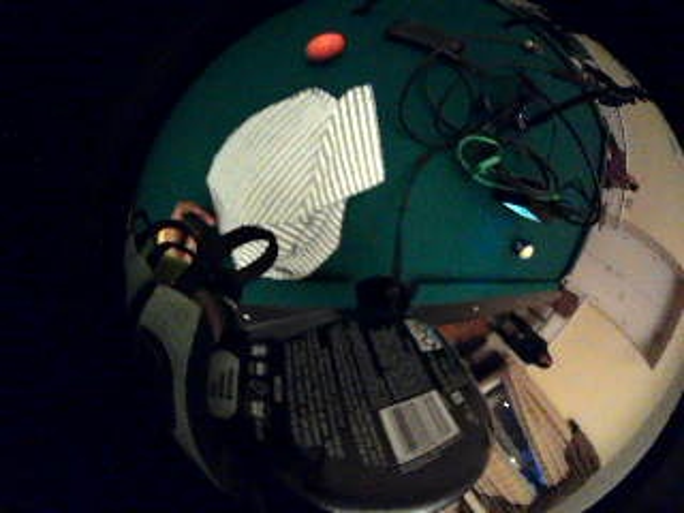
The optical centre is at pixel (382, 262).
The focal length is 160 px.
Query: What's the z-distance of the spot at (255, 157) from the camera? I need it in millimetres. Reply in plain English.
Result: Along the camera's viewing axis, the spot at (255, 157) is 167 mm out.
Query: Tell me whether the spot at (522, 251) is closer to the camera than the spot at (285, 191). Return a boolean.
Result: false
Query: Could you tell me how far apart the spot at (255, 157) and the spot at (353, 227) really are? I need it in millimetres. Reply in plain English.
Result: From the spot at (255, 157) to the spot at (353, 227) it is 199 mm.
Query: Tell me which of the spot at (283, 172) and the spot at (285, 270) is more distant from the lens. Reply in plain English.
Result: Checking the spot at (283, 172) against the spot at (285, 270), the farther from the camera turns out to be the spot at (285, 270).
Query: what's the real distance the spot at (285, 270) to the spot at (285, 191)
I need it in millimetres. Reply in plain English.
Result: The estimated distance from the spot at (285, 191) to the spot at (285, 270) is 138 mm.
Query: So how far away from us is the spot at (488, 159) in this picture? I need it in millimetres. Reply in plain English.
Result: From the look of it, the spot at (488, 159) is 193 mm from the camera.
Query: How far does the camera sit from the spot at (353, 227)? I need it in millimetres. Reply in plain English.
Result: The spot at (353, 227) appears at a camera distance of 274 mm.
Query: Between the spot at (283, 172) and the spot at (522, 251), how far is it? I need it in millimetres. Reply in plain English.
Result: The spot at (522, 251) and the spot at (283, 172) sit about 558 mm from each other.
